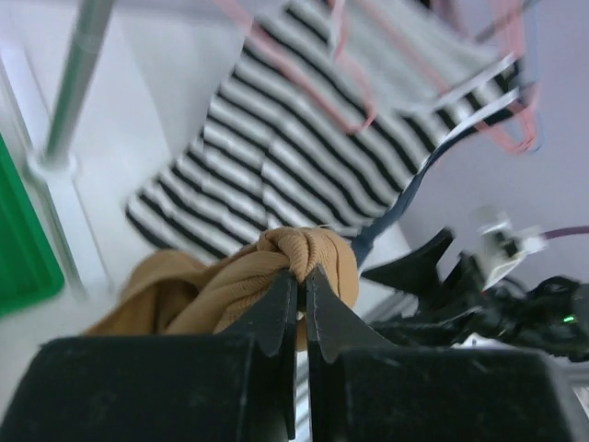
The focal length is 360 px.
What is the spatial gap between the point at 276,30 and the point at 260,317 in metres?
0.51

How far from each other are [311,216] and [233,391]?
61.0 cm

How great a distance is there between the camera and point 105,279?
1.505 feet

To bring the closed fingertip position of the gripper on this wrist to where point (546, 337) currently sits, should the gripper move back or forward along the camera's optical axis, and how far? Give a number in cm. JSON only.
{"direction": "forward", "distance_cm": 19.9}

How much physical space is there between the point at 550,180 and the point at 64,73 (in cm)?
80.8

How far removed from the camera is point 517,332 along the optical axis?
36.2 cm

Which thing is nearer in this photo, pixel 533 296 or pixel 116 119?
pixel 533 296

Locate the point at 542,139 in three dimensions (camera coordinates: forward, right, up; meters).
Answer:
(0.692, 0.473, 0.160)

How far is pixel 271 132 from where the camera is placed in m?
0.59

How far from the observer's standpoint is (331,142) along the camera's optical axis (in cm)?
58.1

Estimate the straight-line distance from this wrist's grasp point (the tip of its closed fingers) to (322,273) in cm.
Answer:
2.7

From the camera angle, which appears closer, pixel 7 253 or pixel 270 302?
pixel 270 302

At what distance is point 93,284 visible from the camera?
448 millimetres

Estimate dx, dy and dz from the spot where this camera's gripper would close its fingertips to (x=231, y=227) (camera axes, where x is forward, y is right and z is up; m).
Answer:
(0.427, -0.109, 0.009)

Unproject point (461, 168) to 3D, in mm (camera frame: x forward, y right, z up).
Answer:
(832, 377, 122)

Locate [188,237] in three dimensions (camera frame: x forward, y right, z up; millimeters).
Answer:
(546, -169, -24)

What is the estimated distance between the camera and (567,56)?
2.089ft

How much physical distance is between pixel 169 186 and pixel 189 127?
5.72 inches

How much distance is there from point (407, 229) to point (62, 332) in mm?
772

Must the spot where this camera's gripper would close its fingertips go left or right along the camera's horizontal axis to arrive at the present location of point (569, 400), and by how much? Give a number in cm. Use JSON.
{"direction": "right", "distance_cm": 2.3}

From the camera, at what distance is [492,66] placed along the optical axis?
0.45 m

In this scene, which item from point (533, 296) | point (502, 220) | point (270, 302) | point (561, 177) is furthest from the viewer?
point (561, 177)

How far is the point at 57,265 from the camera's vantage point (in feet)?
1.31

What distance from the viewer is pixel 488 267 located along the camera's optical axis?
1.160ft

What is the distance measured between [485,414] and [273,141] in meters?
0.58

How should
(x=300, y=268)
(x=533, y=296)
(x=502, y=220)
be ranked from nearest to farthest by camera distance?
(x=300, y=268)
(x=502, y=220)
(x=533, y=296)

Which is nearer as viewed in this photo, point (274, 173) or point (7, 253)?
point (7, 253)
